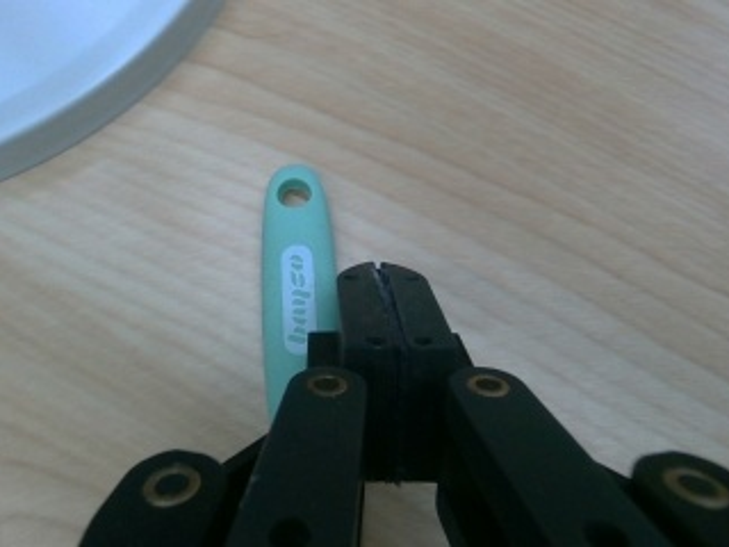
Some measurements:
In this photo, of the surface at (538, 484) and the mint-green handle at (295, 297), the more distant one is the mint-green handle at (295, 297).
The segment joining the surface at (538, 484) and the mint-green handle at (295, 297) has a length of 5 centimetres.
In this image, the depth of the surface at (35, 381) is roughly 11 centimetres.
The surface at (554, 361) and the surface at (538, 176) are 5 centimetres apart.
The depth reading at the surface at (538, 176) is 13 centimetres.
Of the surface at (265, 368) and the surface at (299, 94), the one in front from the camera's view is the surface at (265, 368).
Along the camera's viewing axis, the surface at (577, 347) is 11 centimetres out.
